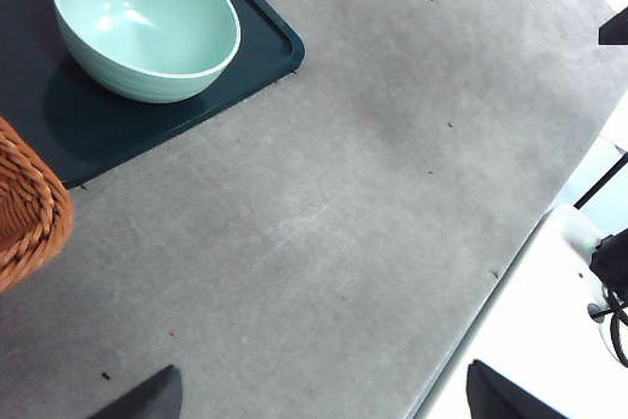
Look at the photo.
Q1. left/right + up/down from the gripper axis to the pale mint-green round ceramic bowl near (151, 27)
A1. Left: 13.4 cm; up: 8.0 cm.

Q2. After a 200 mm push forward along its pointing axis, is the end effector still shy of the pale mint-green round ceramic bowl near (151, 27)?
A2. Yes.

